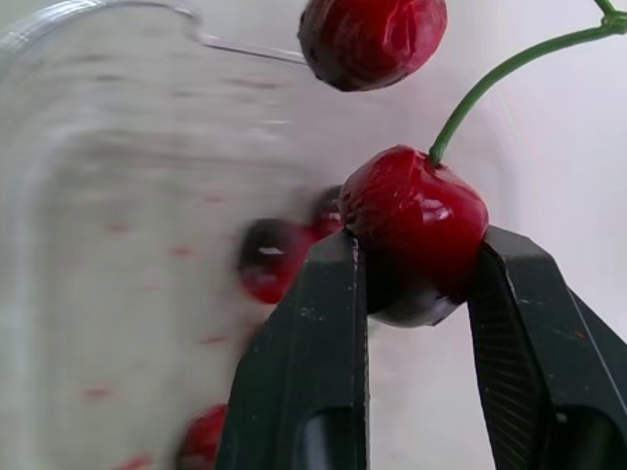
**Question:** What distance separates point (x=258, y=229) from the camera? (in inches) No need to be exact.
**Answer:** 8 inches

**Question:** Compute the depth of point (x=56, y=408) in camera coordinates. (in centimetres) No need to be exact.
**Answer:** 18 centimetres

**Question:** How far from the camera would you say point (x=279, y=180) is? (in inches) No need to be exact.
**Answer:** 8 inches

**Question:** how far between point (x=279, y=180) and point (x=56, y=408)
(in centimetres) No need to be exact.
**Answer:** 10 centimetres

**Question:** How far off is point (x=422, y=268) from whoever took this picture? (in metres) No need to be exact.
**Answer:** 0.09 metres

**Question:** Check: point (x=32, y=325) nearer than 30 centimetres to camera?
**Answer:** yes

